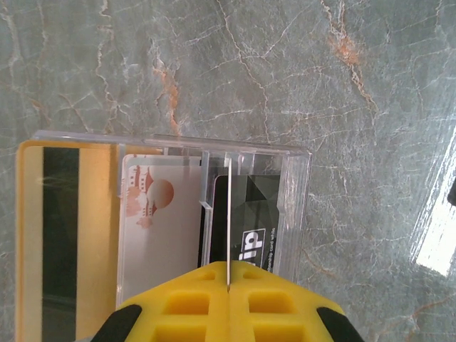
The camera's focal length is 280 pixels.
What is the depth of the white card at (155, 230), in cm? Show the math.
Real size ~ 3.5 cm
Edge pixels: (119, 229), (198, 232)
Apparent size = sqrt((198 - 119)**2 + (232 - 229)**2) = 79 px
Distance from the camera = focal length * real size / apparent size = 280 * 3.5 / 79 = 12.4 cm
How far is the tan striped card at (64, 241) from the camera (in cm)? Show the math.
Real size ~ 4.1 cm
Edge pixels: (16, 241), (118, 241)
Apparent size = 118 - 16 = 102 px
Distance from the camera = focal length * real size / apparent size = 280 * 4.1 / 102 = 11.3 cm
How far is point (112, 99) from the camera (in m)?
0.168
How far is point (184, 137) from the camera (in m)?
0.165
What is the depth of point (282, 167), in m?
0.157
